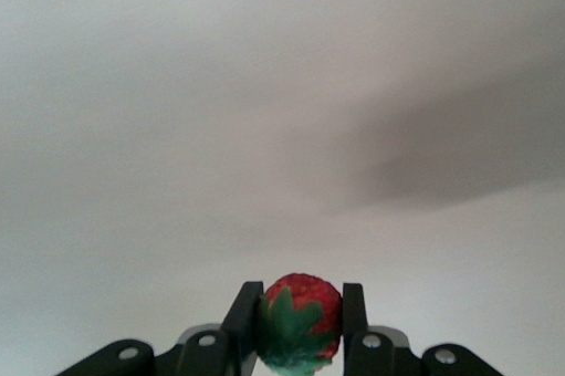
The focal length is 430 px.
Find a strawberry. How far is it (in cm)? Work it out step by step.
Pixel: (299, 319)
Edge pixels: (255, 326), (341, 326)
Apparent size = 341 - 255 = 86 px
Real size ≈ 2.7 cm
Distance from the camera = focal length × real size / apparent size = 430 × 2.7 / 86 = 13.5 cm
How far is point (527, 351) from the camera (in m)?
0.282
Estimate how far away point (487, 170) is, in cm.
20.9
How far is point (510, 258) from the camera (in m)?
0.239
